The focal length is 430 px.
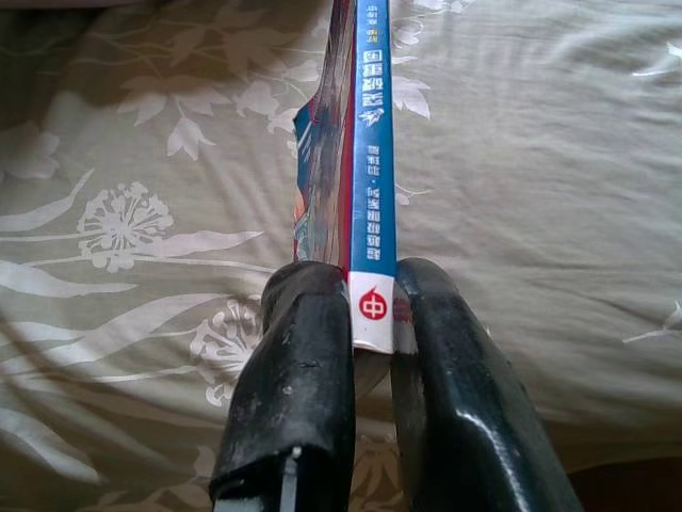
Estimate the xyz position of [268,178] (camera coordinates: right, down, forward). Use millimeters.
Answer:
(-47, -50, 303)

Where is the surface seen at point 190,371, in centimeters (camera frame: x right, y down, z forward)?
(-9.1, 7.6, 27.0)

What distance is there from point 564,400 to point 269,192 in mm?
255

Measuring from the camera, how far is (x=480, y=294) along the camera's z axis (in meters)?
0.293

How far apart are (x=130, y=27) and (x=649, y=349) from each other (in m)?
0.447

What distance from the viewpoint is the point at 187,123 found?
30.9 centimetres

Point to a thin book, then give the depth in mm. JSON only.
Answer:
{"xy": [369, 159], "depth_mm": 100}

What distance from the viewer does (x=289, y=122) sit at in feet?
1.043

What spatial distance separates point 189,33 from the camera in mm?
328

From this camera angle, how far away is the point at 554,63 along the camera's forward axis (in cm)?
36.0

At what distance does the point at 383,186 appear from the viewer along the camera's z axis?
0.318 feet

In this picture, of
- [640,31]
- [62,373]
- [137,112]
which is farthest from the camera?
[640,31]

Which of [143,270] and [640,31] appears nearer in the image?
[143,270]

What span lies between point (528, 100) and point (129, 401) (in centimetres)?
36.6

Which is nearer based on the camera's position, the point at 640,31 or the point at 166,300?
the point at 166,300

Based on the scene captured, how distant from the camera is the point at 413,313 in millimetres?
72

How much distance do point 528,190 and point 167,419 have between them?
297 millimetres

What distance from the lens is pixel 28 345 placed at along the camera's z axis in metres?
0.259
